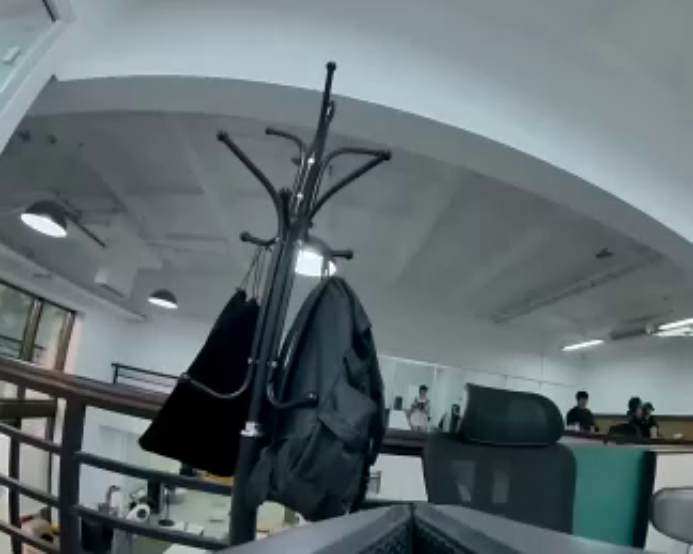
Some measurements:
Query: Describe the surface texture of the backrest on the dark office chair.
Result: The backrest has a mesh texture.
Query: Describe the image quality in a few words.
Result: Slightly blurry, with wide-angle distortion.
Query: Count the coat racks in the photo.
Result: There is one coat rack.
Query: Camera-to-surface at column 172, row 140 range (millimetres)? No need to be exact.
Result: 3230 mm
